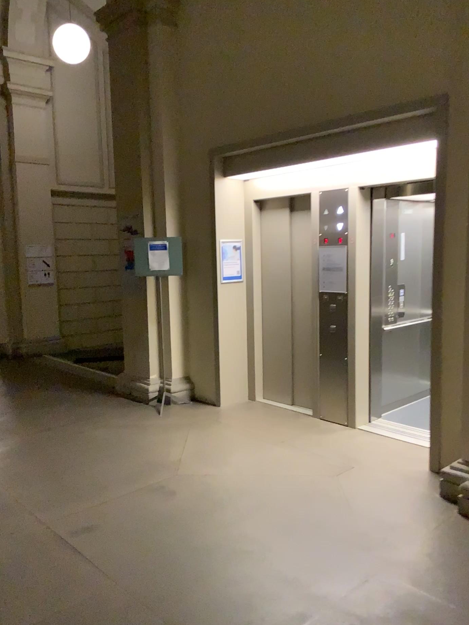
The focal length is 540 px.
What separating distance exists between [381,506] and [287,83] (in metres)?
3.48

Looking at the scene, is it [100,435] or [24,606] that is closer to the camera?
[24,606]

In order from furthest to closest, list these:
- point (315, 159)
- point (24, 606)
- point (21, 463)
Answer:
1. point (315, 159)
2. point (21, 463)
3. point (24, 606)

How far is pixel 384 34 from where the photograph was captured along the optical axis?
13.1 feet

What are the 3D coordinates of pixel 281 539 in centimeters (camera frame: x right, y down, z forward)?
(27, 129, 308)

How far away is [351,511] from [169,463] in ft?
4.86

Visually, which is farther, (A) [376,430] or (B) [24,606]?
(A) [376,430]

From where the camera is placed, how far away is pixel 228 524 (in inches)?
128

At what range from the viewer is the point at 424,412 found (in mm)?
4962

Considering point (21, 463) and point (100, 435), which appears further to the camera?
point (100, 435)

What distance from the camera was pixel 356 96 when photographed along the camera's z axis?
166 inches

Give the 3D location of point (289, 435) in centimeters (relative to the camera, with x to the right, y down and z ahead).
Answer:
(50, 111, 487)

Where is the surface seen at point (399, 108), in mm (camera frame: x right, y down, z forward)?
(1206, -1490, 3957)

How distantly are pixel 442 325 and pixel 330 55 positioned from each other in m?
2.33

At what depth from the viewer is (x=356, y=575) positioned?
8.98 feet

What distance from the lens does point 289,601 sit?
2.56m

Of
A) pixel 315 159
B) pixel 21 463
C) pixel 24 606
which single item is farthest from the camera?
pixel 315 159

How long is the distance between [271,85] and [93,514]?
376 cm

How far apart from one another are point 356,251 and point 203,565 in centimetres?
309

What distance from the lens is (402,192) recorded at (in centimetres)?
478

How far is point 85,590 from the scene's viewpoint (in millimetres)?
2654

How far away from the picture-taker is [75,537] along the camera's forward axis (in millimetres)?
3142

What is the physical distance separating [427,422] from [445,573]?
1441 mm
